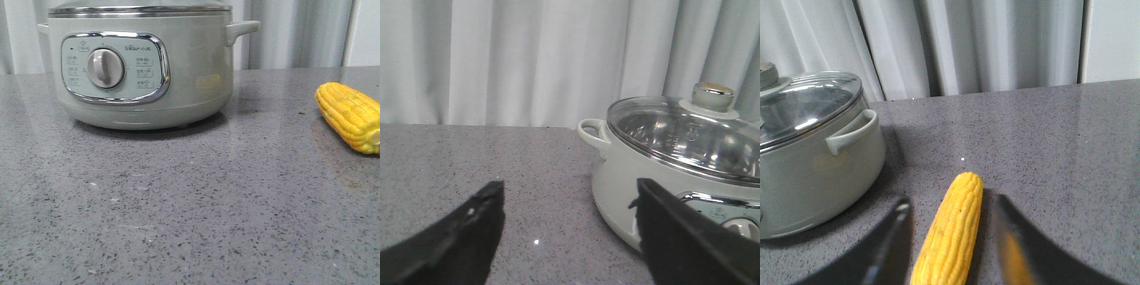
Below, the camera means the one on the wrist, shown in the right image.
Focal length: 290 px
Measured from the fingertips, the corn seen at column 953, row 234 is 7 in away.
